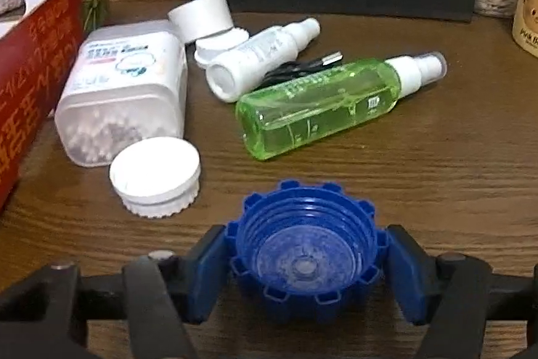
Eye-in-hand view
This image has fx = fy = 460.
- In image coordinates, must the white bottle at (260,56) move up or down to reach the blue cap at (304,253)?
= down
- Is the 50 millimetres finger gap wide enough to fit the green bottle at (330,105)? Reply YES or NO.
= YES.
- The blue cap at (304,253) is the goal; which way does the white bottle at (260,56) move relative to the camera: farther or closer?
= closer
